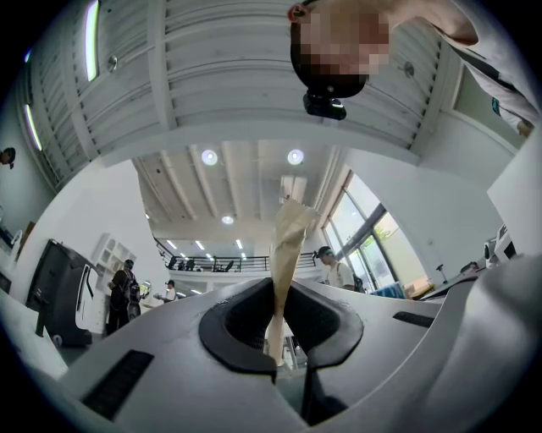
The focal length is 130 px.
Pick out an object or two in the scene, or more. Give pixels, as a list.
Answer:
- toothbrush (287, 240)

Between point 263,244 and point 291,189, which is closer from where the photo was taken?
point 291,189

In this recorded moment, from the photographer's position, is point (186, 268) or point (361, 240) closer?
point (361, 240)

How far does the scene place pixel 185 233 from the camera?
593.7 cm

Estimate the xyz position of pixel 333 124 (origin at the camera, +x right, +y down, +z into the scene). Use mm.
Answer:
(671, -1049, 1205)

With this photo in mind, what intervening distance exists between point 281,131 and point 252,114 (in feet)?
1.38

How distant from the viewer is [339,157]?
3.67m

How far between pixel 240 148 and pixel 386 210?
498.2 cm

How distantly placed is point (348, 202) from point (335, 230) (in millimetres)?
1320

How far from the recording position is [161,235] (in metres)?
5.64

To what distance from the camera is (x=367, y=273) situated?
312.7 cm

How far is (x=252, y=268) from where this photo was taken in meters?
5.65

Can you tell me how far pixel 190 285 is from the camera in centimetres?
498.4

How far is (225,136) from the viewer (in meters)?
1.14

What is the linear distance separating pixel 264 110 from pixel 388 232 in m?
3.65

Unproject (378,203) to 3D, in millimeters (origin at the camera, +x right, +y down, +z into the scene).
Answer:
(2699, -333, 2769)

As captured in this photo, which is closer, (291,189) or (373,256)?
(373,256)

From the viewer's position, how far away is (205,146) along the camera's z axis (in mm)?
4124
